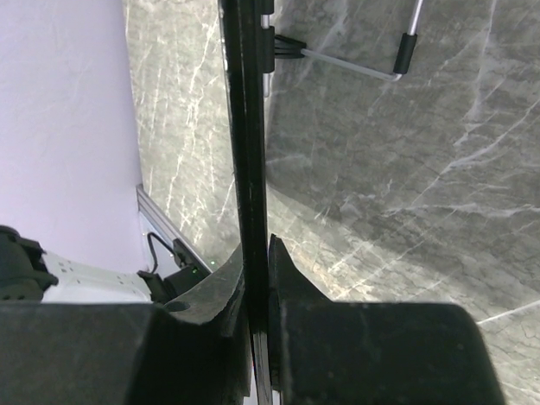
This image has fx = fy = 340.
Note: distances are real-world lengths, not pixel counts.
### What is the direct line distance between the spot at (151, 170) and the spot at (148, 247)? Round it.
28 cm

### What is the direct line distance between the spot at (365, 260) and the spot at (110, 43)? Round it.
59 cm

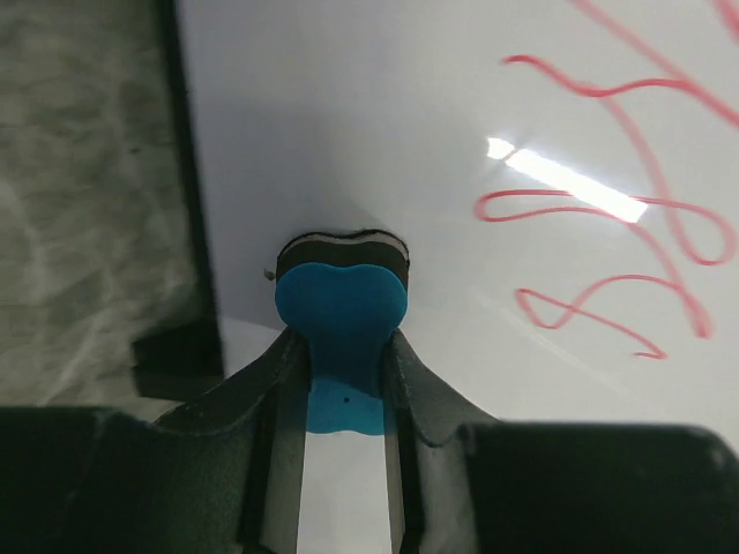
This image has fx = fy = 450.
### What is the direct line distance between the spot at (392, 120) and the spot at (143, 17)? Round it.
7 cm

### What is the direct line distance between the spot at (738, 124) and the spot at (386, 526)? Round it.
21 cm

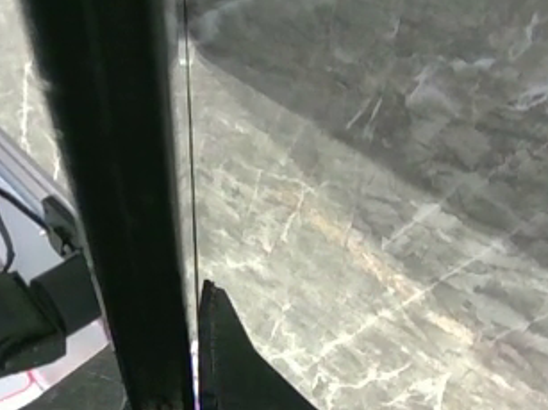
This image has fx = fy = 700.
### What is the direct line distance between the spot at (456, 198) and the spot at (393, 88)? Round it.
5 cm

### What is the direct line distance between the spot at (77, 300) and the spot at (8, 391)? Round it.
29 cm

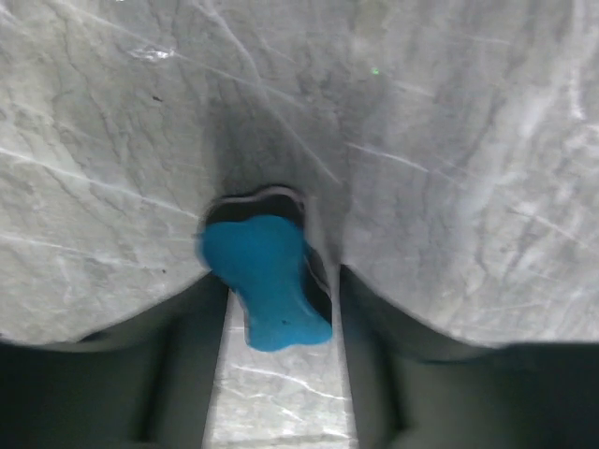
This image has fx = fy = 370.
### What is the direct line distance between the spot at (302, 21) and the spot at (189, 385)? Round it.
10 cm

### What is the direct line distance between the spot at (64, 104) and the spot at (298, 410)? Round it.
21 cm

